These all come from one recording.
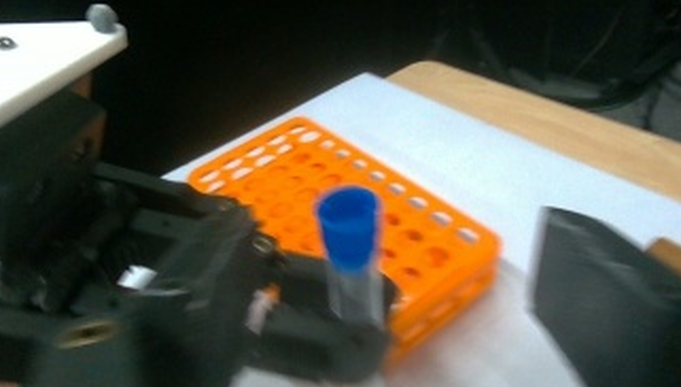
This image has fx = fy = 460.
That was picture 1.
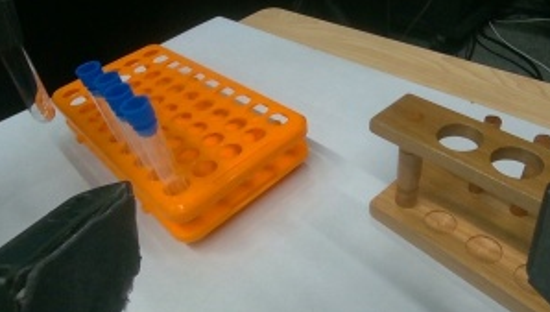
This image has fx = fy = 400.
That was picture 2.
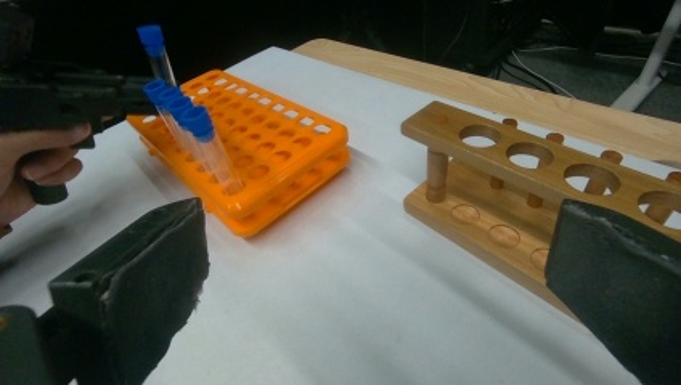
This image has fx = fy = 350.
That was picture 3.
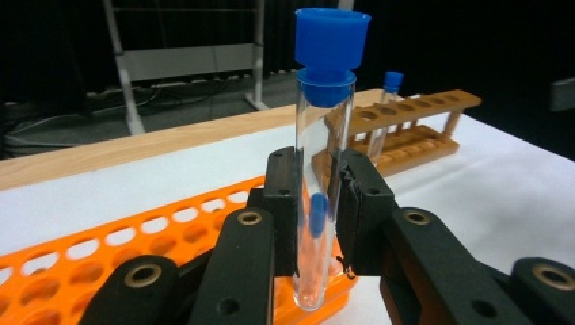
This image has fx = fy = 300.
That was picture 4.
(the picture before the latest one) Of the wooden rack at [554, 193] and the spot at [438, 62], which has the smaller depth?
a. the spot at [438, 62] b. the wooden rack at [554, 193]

b

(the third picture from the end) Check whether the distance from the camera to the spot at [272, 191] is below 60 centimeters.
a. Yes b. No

a

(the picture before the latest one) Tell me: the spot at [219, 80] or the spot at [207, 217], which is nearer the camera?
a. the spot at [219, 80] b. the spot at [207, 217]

b

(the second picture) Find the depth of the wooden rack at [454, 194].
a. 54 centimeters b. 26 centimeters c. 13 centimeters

b

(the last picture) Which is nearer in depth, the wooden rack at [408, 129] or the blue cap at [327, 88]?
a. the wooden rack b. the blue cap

b

